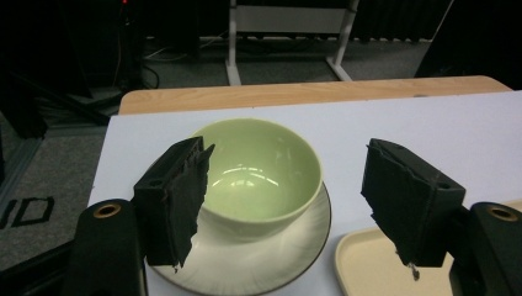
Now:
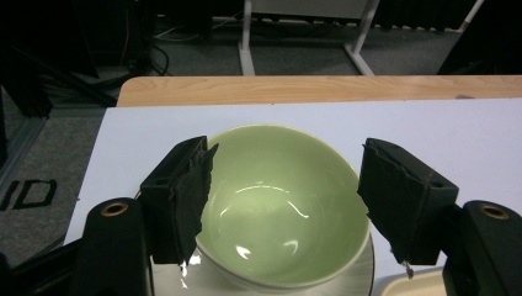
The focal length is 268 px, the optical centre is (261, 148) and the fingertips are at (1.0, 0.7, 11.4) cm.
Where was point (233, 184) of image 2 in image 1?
[218, 167]
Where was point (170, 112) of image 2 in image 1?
[166, 117]
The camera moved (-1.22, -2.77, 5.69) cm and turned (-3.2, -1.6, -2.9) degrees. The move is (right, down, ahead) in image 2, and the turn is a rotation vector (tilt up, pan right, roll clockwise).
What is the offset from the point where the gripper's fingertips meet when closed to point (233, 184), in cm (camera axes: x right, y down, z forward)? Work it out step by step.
In image 1: (218, 167)
Lens distortion: small
With the camera's turn undone = (218, 167) rotated by (3.2, 1.6, 2.9) degrees = (225, 150)
Parallax in y = 150 - 184 = -34 px
Pixels from centre = 150 - 148 = 2 px
Depth = (focal length * move down - pixels from centre * move ahead) / parallax = (268 * (-2.77) - 2 * 5.69) / (-34) = (-742.36 - 11.38) / (-34) = -753.74 / (-34) = 22.2 cm
Right of the camera = (x - centre x) * depth / focal length = (233 - 261) * 22.2 / 268 = -2.3 cm
Down from the camera = (y - centre y) * depth / focal length = (184 - 148) * 22.2 / 268 = 3.0 cm
From the fingertips = (right, down, depth) - fingertips = (-2.3, 3.0, 22.2) - (1.0, 0.7, 11.4) = (-3.3, 2.3, 10.8) cm
Between the fingers? no
